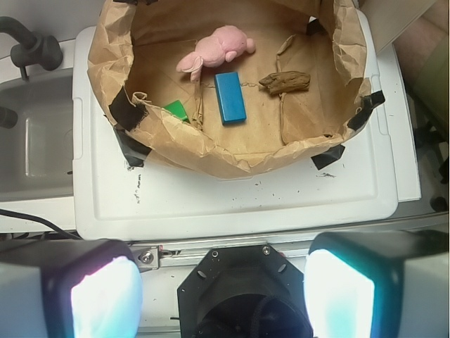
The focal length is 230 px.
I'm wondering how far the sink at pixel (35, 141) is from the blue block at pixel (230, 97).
approx 0.308 m
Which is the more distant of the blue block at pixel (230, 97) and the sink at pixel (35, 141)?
The sink is the farther one.
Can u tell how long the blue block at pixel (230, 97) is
I'd guess 0.064 m.
